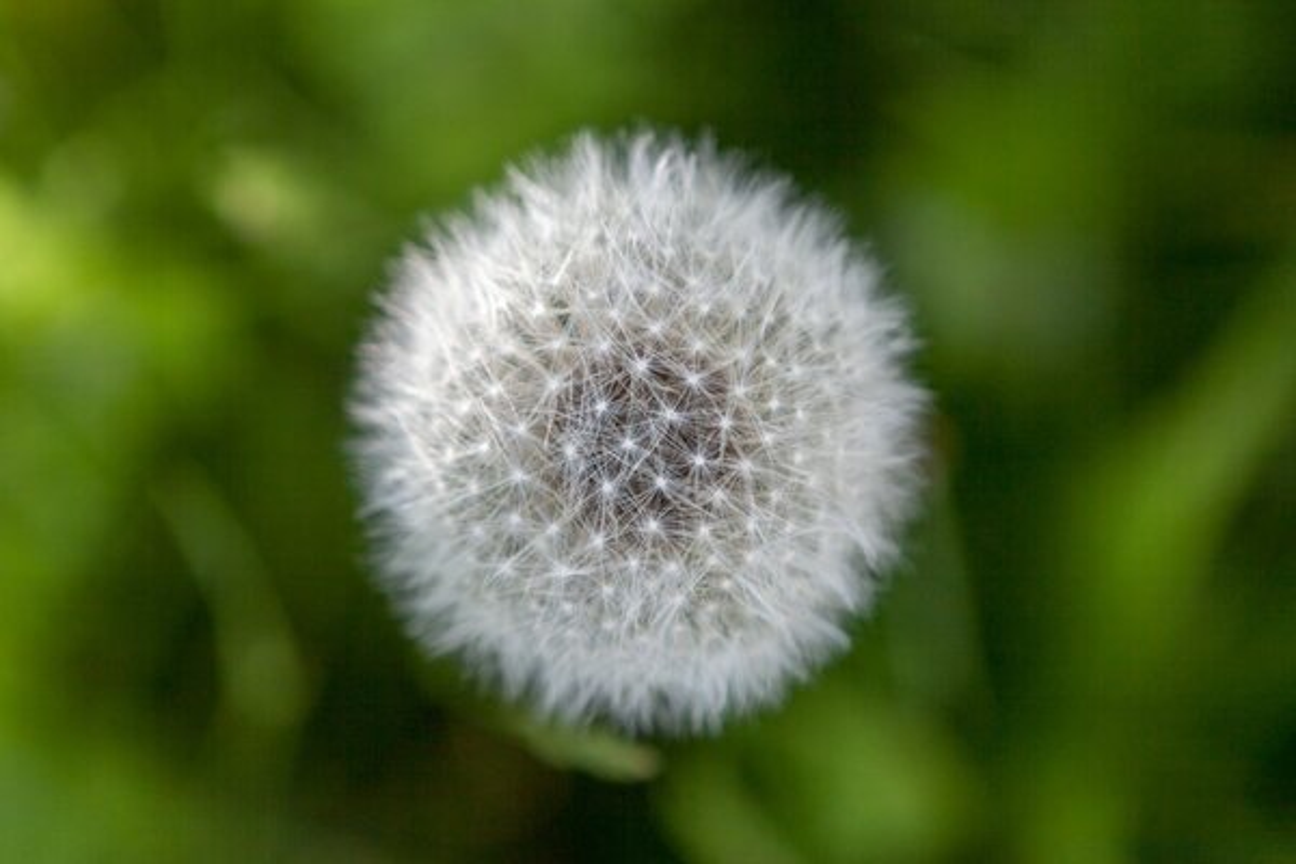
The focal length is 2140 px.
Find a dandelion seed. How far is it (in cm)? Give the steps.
Location: (638, 437)
Edges: (612, 718), (664, 139)
Size in pixels = sqrt((664 - 612)^2 + (718 - 139)^2) = 581 px
True size ≈ 4.4 cm
Depth = focal length * true size / size in pixels = 2140 * 4.4 / 581 = 16.2 cm
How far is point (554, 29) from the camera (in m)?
0.213
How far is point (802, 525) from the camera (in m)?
0.162
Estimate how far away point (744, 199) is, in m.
0.169
